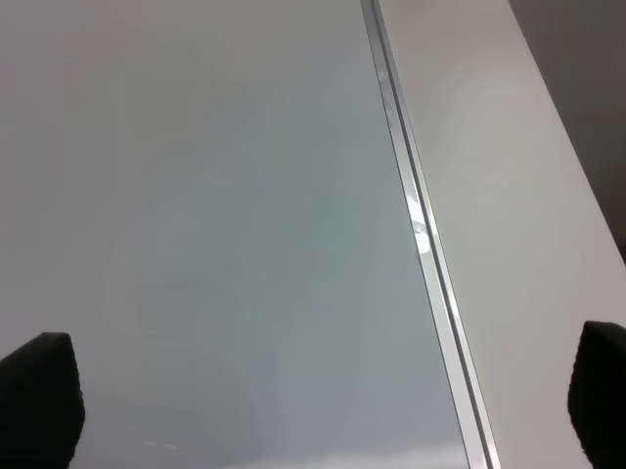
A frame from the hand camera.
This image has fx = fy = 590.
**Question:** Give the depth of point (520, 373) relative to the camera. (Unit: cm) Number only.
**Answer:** 38.9

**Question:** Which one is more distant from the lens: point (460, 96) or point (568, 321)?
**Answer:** point (460, 96)

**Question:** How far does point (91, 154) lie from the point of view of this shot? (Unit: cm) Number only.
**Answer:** 49.5

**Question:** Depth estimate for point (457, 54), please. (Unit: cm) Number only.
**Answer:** 56.5

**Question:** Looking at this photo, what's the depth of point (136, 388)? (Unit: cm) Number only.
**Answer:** 38.3

